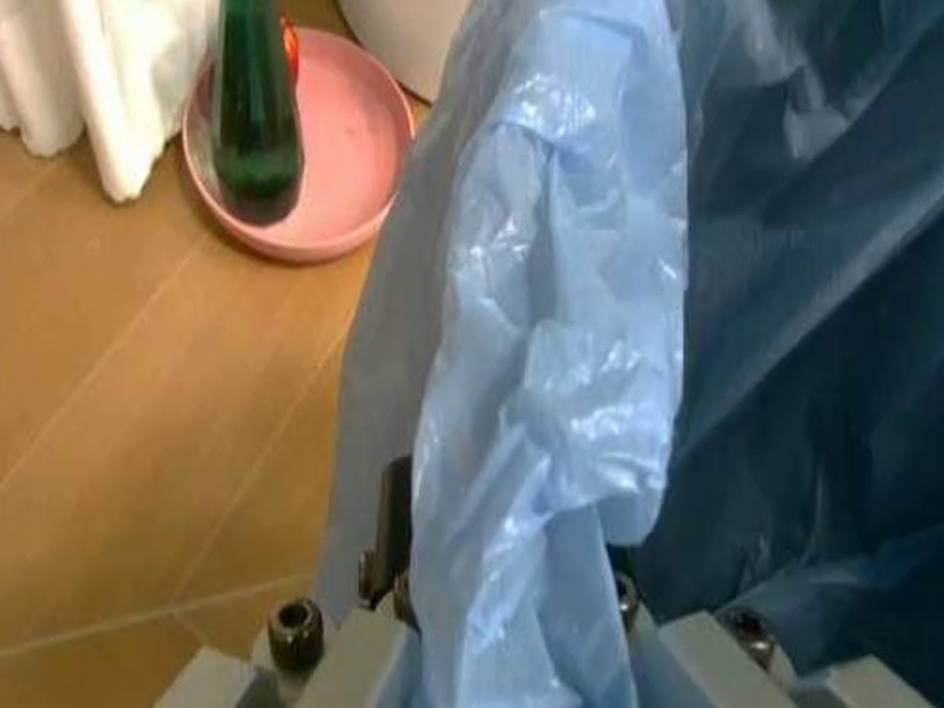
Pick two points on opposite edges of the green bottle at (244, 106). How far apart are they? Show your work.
Actual size ≈ 6.3 cm
Edge pixels: (214, 106), (295, 106)
Size in pixels = 295 - 214 = 81 px
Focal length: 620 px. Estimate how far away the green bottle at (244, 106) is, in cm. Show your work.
Depth = focal length · actual size / size in pixels = 620 · 6.3 / 81 = 48.2 cm
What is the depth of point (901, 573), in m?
0.205
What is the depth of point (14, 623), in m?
0.415
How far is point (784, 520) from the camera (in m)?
0.227
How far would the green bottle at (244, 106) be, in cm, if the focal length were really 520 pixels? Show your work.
Depth = focal length · actual size / size in pixels = 520 · 6.3 / 81 = 40.4 cm
